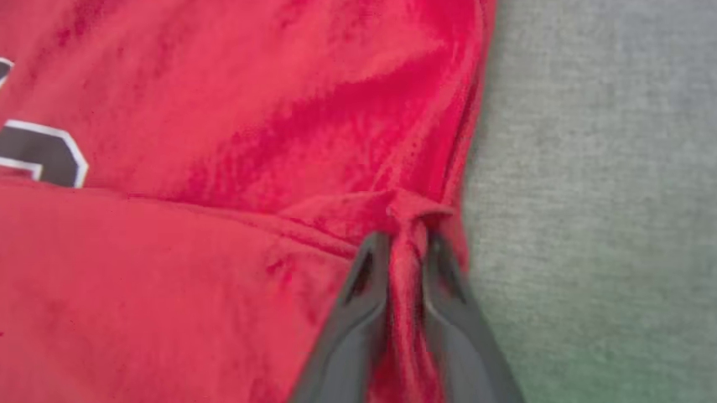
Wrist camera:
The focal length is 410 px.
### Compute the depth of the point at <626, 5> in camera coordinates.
114 millimetres

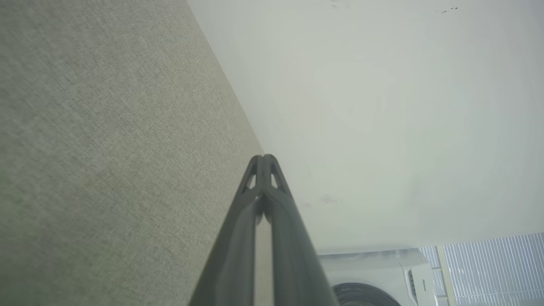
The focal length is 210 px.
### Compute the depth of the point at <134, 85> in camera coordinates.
187 millimetres

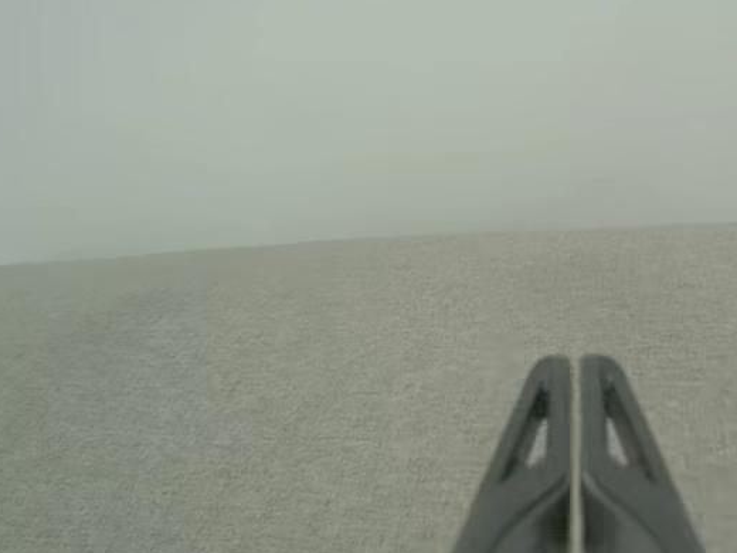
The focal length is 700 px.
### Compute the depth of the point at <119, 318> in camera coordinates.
523 millimetres

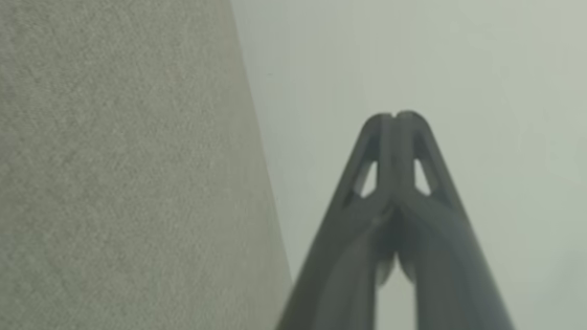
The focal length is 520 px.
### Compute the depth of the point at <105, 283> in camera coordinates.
265 millimetres

